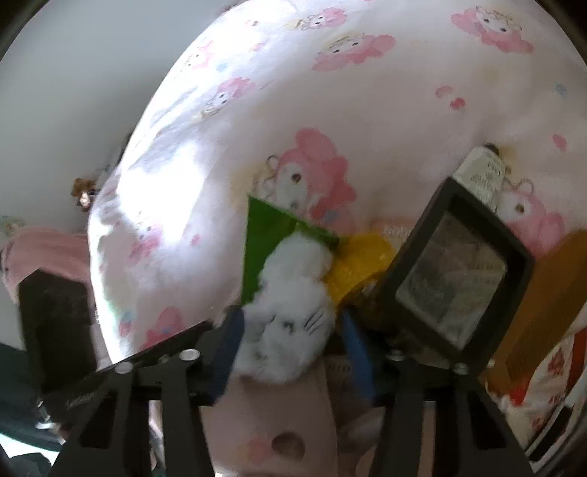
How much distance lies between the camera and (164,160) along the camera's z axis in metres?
0.26

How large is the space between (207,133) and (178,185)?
66mm

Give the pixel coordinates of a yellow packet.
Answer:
(355,267)

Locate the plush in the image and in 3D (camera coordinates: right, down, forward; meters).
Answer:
(290,316), at (-0.002, 0.042, 0.121)

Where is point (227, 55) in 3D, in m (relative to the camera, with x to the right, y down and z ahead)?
(-0.096, -0.272, 0.252)

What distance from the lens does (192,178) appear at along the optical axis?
21.8cm

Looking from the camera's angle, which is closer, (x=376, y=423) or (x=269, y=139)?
(x=376, y=423)

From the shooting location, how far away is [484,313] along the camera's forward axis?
80 mm

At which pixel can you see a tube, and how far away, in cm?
[479, 175], 10.4 cm

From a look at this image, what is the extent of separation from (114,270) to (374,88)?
15.05 inches

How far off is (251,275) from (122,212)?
1.097 ft

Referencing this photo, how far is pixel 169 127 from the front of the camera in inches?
10.84

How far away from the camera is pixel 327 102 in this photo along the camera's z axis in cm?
16.6

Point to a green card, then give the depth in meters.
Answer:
[264, 240], 0.140 meters

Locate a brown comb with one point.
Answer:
(548, 296)

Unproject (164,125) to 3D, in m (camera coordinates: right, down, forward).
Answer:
(-0.198, -0.178, 0.287)

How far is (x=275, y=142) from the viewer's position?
0.18 meters

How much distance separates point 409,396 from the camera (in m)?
0.05

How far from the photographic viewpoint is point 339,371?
11.6 centimetres

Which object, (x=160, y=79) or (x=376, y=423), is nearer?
(x=376, y=423)

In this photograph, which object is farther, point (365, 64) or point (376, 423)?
point (365, 64)

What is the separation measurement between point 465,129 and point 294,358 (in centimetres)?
18.4
